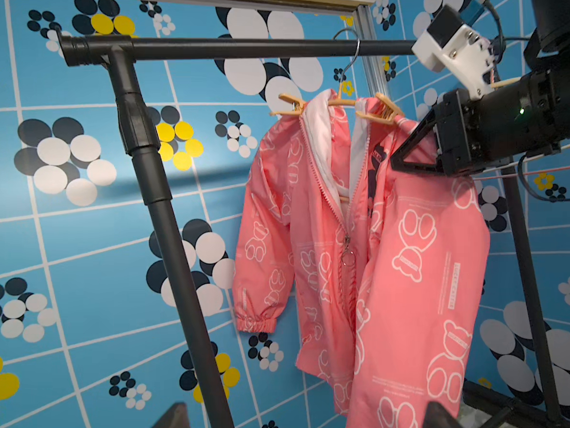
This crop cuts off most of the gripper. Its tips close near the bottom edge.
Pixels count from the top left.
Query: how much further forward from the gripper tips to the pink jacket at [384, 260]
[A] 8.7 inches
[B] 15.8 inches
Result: A
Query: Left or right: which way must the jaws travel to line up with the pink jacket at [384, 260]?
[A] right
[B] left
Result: A
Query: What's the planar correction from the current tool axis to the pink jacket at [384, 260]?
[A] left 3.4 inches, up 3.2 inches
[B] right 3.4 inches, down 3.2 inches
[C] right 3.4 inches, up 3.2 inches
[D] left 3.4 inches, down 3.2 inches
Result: B
